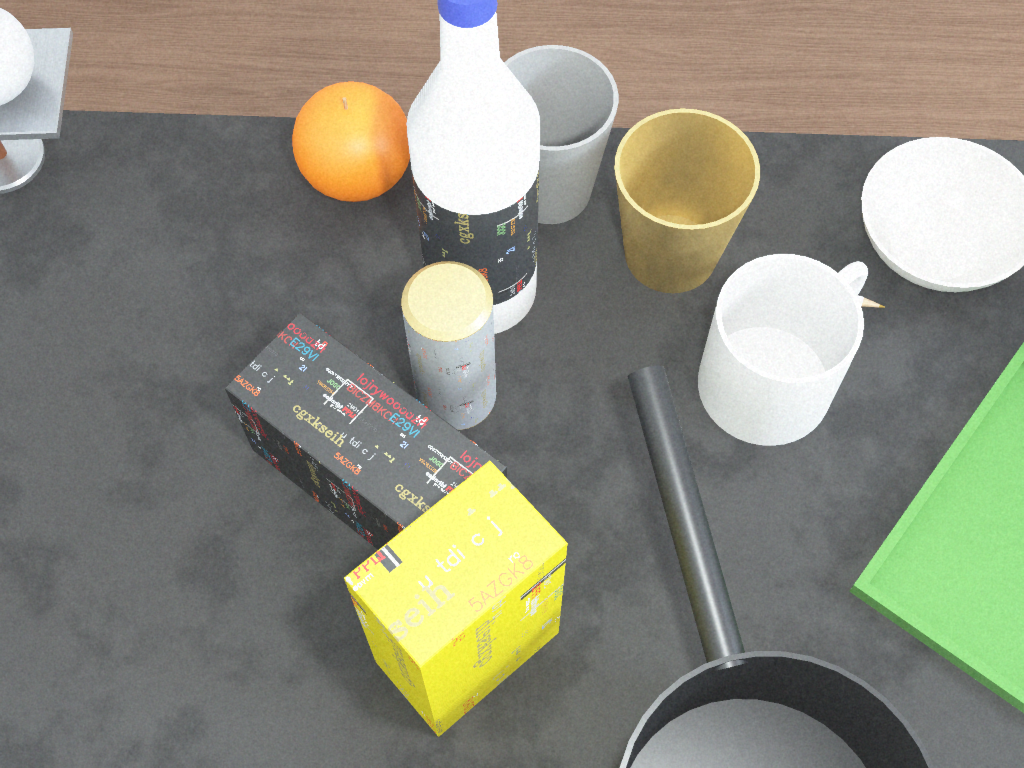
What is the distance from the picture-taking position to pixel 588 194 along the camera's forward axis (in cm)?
94.3

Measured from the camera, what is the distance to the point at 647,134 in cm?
87.8

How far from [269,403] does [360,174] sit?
199 millimetres

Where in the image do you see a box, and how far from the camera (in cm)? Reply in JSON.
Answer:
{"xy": [349, 433], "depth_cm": 78.2}

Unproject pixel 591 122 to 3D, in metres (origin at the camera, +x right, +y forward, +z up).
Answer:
(0.055, 0.927, 0.180)

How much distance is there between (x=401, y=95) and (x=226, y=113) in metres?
0.265

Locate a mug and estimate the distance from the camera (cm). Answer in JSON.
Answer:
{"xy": [782, 339], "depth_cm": 91.1}

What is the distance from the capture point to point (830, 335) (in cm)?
87.3

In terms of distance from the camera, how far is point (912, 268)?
0.934 metres

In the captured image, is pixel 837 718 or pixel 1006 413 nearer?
pixel 837 718

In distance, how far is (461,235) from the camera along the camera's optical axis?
2.641 ft

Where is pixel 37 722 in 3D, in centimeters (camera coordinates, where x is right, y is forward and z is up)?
(-28.4, 80.5, -20.2)

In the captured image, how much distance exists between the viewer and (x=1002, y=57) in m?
2.070

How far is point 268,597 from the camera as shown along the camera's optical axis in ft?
2.750

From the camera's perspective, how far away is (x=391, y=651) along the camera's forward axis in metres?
0.708

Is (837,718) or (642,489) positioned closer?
(837,718)

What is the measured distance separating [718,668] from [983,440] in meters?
0.275

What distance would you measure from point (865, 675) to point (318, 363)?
1.245 feet

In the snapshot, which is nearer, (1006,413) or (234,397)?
(234,397)
